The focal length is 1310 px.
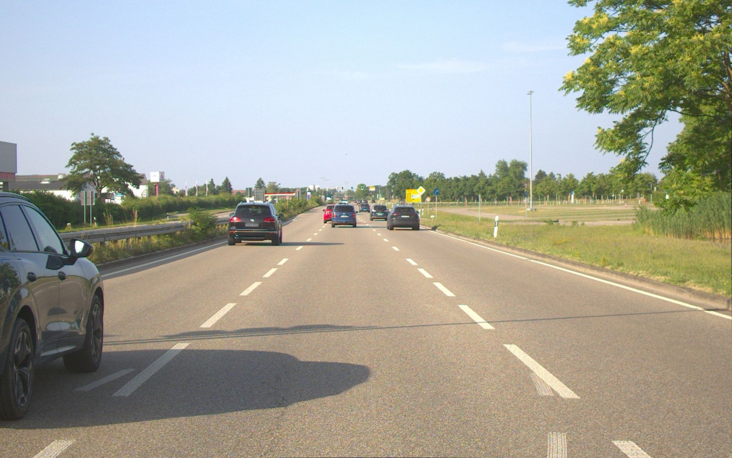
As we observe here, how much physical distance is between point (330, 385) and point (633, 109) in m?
24.8

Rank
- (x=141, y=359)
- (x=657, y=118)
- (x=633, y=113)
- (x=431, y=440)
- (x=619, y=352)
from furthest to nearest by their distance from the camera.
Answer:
(x=657, y=118)
(x=633, y=113)
(x=619, y=352)
(x=141, y=359)
(x=431, y=440)

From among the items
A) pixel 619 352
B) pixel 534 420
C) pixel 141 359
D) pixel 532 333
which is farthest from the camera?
pixel 532 333

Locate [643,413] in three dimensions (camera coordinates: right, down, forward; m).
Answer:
(2.10, 1.40, 9.79)

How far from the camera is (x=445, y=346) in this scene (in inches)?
565

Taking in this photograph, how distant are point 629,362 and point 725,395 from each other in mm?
2146

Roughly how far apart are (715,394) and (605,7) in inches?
1112

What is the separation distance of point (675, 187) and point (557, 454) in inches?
1174

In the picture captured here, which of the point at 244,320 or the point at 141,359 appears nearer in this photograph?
the point at 141,359

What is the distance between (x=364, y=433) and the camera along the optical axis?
8885mm

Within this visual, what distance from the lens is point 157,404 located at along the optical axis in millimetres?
10034

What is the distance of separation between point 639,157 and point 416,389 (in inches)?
1139

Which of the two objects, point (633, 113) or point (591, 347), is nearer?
point (591, 347)

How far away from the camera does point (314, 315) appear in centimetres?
1827

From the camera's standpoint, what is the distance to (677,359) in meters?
13.4

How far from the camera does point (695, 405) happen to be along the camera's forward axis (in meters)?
10.3

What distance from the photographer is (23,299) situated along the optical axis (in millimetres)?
8872

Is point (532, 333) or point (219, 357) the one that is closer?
point (219, 357)

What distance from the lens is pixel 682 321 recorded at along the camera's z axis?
1794 cm

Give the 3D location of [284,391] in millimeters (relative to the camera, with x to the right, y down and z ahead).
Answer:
(-651, 1358, 10722)

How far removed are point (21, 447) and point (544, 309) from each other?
12351 mm

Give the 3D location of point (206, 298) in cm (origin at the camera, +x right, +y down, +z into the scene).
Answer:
(-258, 121, 2147)

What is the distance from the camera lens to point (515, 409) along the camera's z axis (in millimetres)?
9921
